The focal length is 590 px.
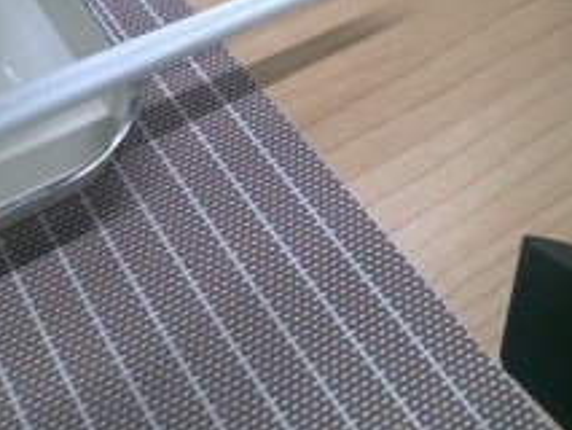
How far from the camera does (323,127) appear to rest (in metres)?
0.177

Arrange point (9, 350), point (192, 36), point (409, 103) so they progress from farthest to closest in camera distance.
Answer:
point (409, 103)
point (192, 36)
point (9, 350)

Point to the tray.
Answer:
(65, 170)

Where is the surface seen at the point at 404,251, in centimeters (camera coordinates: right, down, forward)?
(3.0, 1.0, 16.1)

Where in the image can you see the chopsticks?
(52, 95)

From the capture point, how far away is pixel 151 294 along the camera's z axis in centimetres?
14.4

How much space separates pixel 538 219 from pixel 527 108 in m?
0.038

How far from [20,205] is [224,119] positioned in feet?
0.220

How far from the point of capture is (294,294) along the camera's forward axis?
5.90 inches

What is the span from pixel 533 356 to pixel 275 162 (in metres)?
0.089

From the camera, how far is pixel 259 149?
0.170 m

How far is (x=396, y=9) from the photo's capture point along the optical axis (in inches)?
8.05

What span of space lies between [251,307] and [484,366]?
0.187 ft

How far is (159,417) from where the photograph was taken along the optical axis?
0.428 feet

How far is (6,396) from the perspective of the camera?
12.7cm

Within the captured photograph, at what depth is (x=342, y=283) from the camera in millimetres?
153

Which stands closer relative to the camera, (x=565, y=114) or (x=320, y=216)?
(x=320, y=216)

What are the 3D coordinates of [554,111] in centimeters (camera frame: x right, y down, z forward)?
(7.8, -3.1, 19.1)
